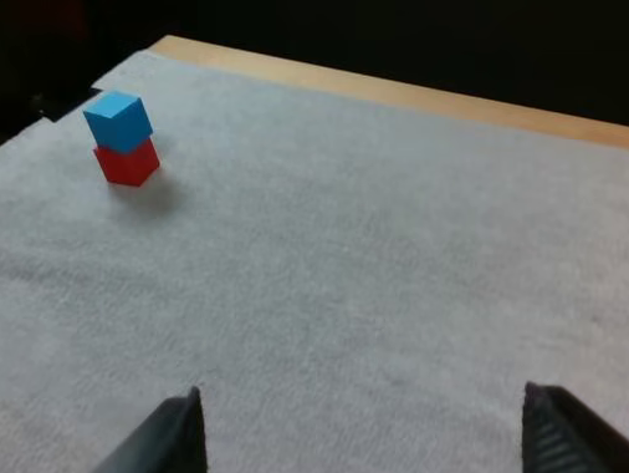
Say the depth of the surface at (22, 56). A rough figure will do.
That's 1.83 meters.
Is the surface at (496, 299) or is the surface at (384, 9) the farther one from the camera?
That would be the surface at (384, 9).
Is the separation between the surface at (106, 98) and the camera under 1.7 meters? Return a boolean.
true
